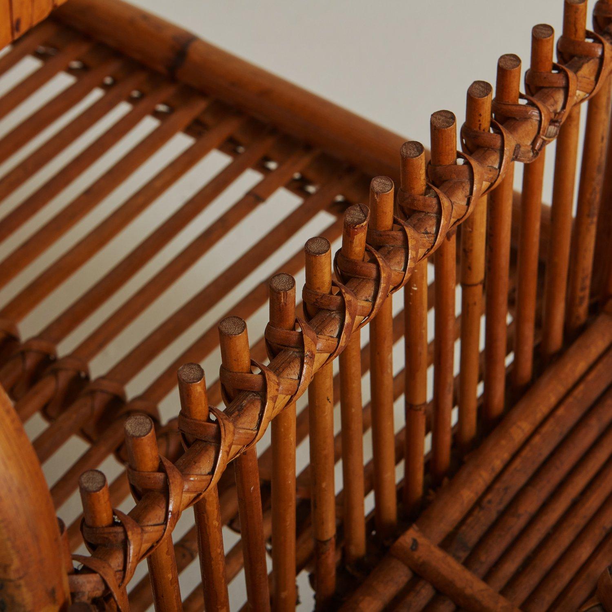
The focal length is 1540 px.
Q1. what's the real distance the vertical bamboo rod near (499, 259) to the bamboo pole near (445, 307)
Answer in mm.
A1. Roughly 35 millimetres.

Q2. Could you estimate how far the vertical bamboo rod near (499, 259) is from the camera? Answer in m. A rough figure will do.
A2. That's 0.63 metres.

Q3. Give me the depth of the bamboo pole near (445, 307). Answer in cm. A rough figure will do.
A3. Approximately 61 centimetres.

